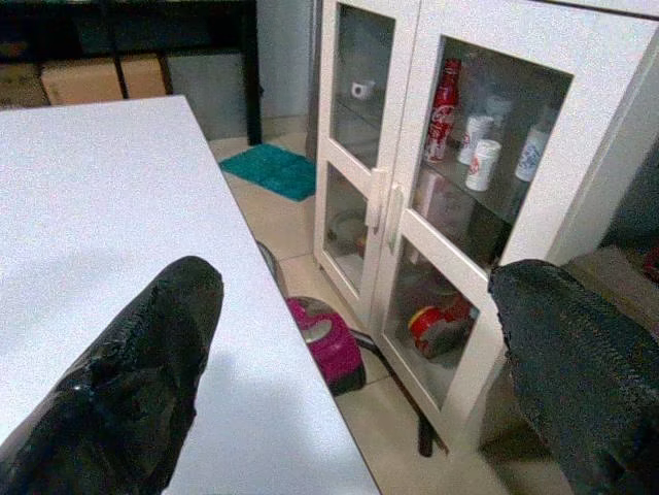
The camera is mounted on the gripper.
greater camera distance (pixel <108, 164>, pixel <129, 449>): Pixel <108, 164>
pixel <293, 351> compared to pixel <327, 287>, nearer: Pixel <293, 351>
deeper of pixel <183, 135> and pixel <371, 323>: Pixel <371, 323>
lens-to-pixel <640, 281> distance: 52 centimeters
